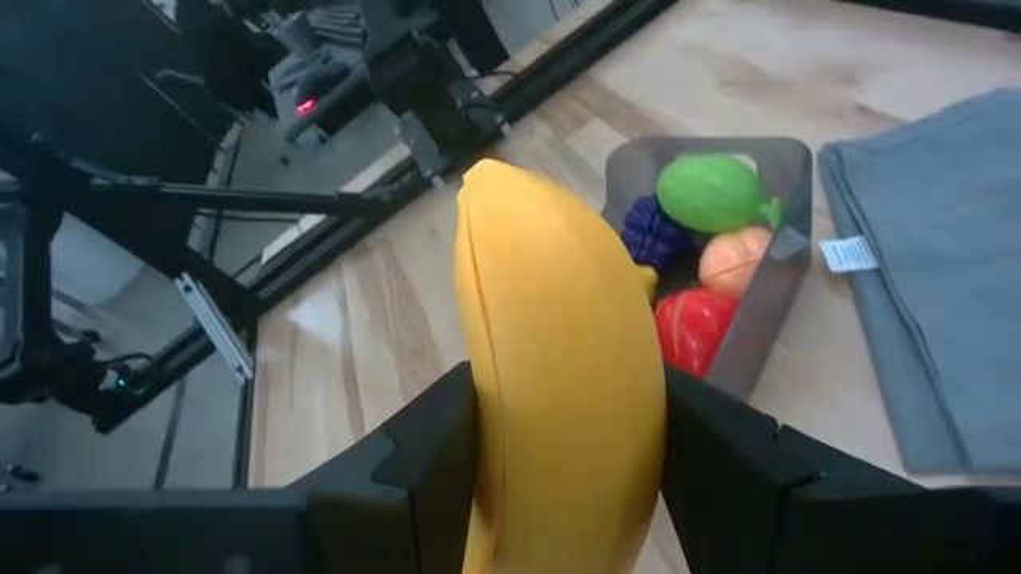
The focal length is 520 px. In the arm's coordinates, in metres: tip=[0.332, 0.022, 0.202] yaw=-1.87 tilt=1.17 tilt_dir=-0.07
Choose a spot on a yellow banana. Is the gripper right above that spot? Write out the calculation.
Yellow banana: at (559, 401)
Where the gripper would land: (562, 376)
Gap right in the picture ≈ 0.007 m
Gap up in the picture ≈ -0.019 m
Picture right, in the arm's axes = (cos(yaw), sin(yaw)) = (cos(-1.87), sin(-1.87)) = (-0.295, -0.956)
Picture up, in the arm's axes = (-sin(yaw), cos(yaw)) = (0.956, -0.295)
Move = gap right * picture right + gap up * picture up = 0.007 * (-0.295, -0.956) + (-0.019) * (0.956, -0.295) = (-0.020, -0.001) m
New position = tip + move = (0.332, 0.022) + (-0.020, -0.001) = (0.312, 0.021) m
Length of the move = sqrt((-0.020)^2 + (-0.001)^2) = 0.02002 m
Lined up (within 0.02 m)? 0.02002 >= 0.02, so no
